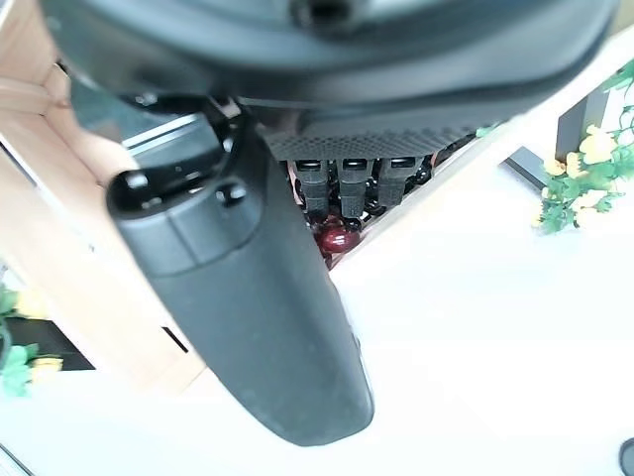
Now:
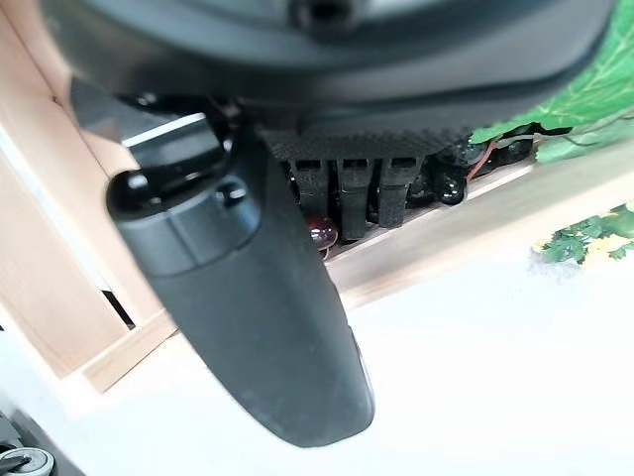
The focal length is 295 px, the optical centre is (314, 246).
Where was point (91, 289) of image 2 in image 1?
[145, 316]
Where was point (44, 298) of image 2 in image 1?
[111, 326]
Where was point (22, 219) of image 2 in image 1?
[85, 268]
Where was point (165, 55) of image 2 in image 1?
on the gripper
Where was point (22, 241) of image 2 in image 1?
[88, 284]
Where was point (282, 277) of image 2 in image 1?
on the gripper
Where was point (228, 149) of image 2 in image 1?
on the gripper
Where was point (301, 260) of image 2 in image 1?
on the gripper
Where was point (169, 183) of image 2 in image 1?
on the gripper
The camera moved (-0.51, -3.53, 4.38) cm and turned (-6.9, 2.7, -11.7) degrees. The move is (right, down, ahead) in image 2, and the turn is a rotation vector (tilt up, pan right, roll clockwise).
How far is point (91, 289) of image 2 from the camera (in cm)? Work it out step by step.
Match in image 1: (145, 316)
Lens distortion: small
With the camera's turn undone = (145, 316) rotated by (6.9, -2.7, 11.7) degrees = (121, 244)
Parallax in y = 244 − 289 = -45 px
Pixels from centre = 244 − 246 = -2 px
Depth = (focal length × move down − pixels from centre × move ahead) / parallax = (295 × (-3.53) − (-2) × 4.38) / (-45) = (-1041.35 − (-8.76)) / (-45) = -1032.59 / (-45) = 22.9 cm
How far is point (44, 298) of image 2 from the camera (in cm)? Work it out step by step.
Match in image 1: (111, 326)
Lens distortion: small
With the camera's turn undone = (111, 326) rotated by (6.9, -2.7, 11.7) degrees = (85, 247)
Parallax in y = 247 − 298 = -51 px
Pixels from centre = 247 − 246 = 1 px
Depth = (focal length × move down − pixels from centre × move ahead) / parallax = (295 × (-3.53) − 1 × 4.38) / (-51) = (-1041.35 − 4.38) / (-51) = -1045.73 / (-51) = 20.5 cm
